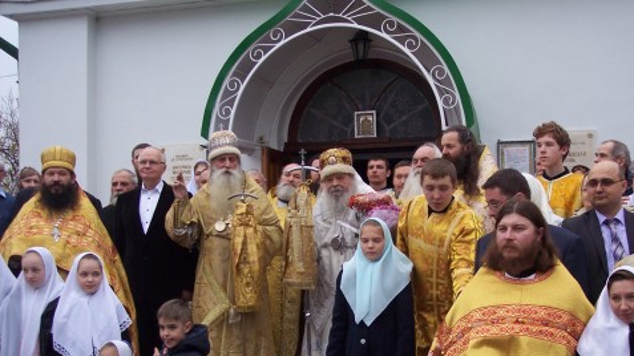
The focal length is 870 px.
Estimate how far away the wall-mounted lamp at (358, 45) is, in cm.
982.0
